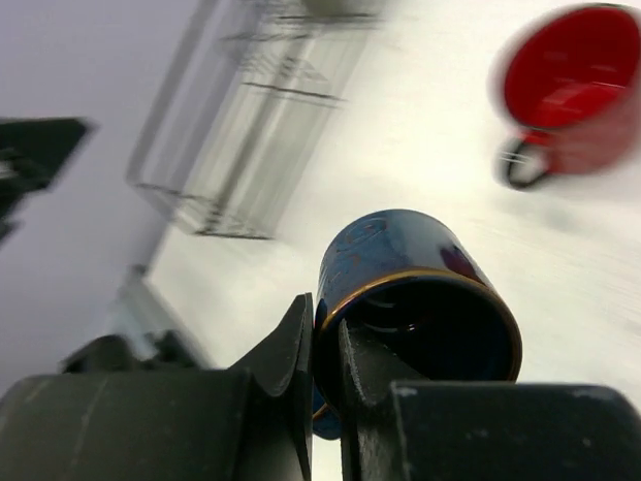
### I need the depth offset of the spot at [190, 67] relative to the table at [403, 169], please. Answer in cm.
I'd say 23.2cm.

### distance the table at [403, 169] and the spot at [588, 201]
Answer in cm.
I'd say 17.8cm.

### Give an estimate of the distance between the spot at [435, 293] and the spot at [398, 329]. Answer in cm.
About 2.2cm apart.

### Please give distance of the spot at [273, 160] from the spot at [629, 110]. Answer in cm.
Approximately 43.0cm.

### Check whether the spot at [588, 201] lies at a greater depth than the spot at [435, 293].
Yes.

